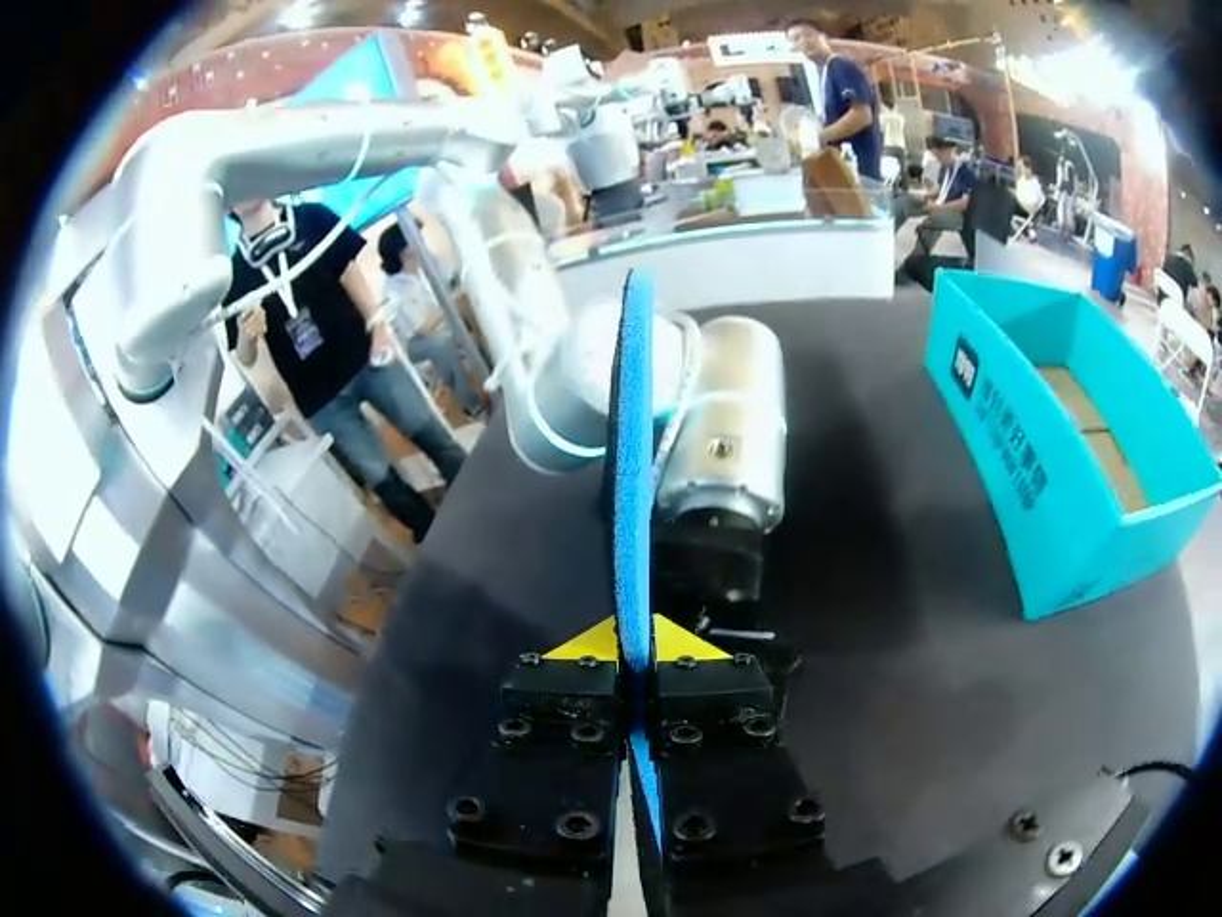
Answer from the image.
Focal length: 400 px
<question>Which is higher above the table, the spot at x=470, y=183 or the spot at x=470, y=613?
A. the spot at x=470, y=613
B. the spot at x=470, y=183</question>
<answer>B.</answer>
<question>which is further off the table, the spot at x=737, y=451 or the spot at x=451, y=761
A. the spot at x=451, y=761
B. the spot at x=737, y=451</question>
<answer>B.</answer>
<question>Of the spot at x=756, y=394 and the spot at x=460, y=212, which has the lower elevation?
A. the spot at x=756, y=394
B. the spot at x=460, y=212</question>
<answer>A.</answer>
